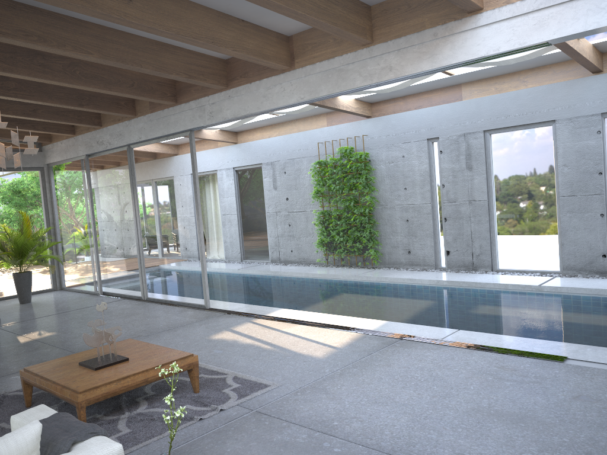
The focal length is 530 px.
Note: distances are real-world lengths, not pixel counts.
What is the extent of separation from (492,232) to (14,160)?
7690 millimetres

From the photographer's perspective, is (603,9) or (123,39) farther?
(123,39)

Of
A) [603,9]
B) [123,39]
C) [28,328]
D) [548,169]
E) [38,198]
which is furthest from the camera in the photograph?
[38,198]

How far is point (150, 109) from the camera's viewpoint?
27.3ft

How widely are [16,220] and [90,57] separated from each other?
6.61 meters

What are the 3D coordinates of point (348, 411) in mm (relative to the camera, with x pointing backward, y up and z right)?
(-3902, -1366, 332)

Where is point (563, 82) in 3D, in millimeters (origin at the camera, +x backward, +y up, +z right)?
(-8197, 2269, 4053)

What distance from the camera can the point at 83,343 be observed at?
6.56 metres

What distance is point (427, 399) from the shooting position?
4.01 metres

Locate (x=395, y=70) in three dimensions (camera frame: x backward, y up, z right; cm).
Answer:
(-533, 159, 93)

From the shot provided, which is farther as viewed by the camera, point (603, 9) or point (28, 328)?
point (28, 328)

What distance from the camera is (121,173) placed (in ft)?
30.9

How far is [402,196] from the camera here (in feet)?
34.0

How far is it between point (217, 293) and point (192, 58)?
460 centimetres

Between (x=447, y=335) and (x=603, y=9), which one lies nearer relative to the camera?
(x=603, y=9)

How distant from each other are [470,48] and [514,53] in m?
0.39

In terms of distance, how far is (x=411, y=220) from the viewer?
10270mm

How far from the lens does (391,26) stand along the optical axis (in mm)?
5281

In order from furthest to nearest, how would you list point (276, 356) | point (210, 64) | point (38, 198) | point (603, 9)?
point (38, 198), point (210, 64), point (276, 356), point (603, 9)

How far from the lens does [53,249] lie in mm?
11382

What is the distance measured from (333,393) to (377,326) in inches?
81.7

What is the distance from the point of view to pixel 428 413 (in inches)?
148

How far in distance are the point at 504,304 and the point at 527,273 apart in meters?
2.09
